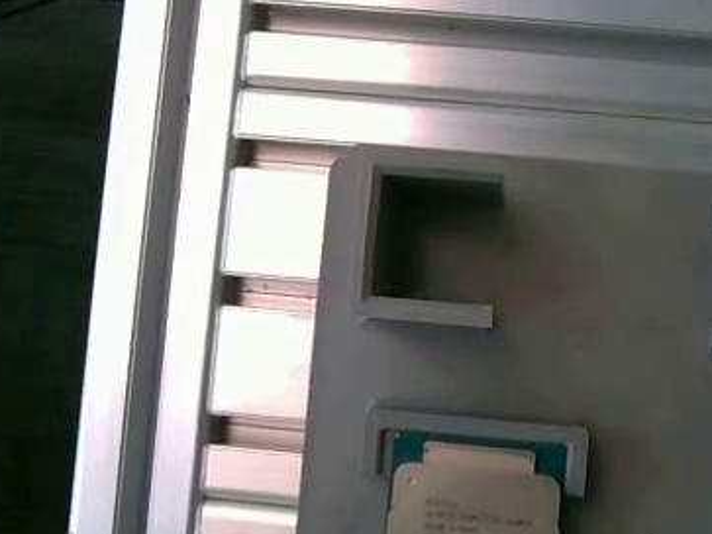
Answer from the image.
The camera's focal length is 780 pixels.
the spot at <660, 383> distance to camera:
20.3 centimeters
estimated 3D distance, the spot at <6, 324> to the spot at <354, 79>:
103.6 centimeters
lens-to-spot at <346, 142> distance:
22.6 centimeters
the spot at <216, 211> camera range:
23.0 centimeters
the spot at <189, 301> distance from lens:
23.0 centimeters
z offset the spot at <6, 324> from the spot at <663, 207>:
92.8 centimeters
